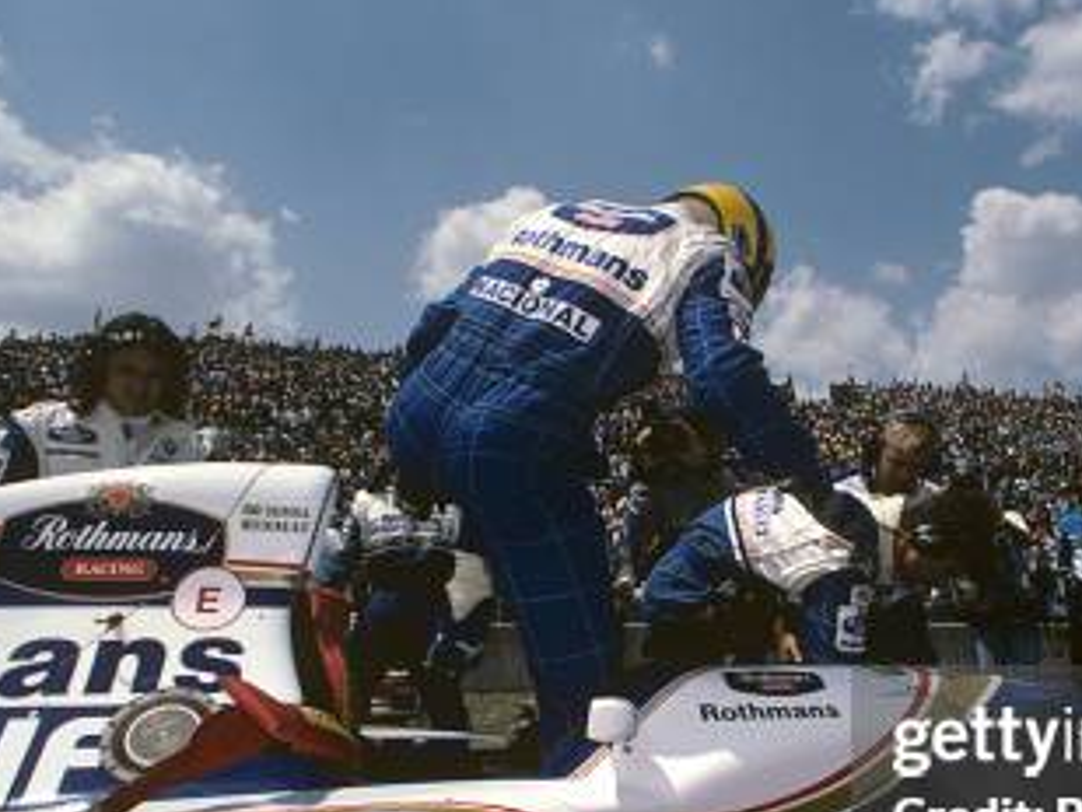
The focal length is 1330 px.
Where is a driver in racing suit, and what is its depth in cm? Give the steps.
Position in the image: (555, 390)
Endpoints: (548, 768), (674, 194)
Size in the image = sqrt((674 - 548)^2 + (768 - 194)^2) = 588 px
Physical size ≈ 111.7 cm
Depth = focal length * physical size / size in the image = 1330 * 111.7 / 588 = 252.7 cm
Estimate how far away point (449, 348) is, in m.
2.564
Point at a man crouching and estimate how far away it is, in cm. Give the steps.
Position in the image: (803, 575)
Endpoints: (646, 617), (996, 526)
Size in the image = sqrt((996 - 646)^2 + (617 - 526)^2) = 362 px
Physical size ≈ 83.4 cm
Depth = focal length * physical size / size in the image = 1330 * 83.4 / 362 = 306.4 cm
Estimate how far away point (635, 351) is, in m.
2.535
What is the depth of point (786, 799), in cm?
195.8
